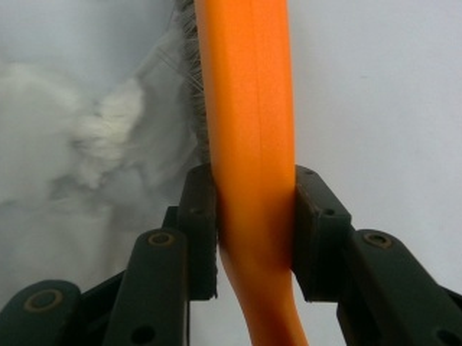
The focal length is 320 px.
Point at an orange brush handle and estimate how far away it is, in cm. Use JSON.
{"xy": [244, 45], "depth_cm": 7.9}
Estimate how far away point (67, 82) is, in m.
0.13
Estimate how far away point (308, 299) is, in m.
0.08
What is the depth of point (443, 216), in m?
0.20
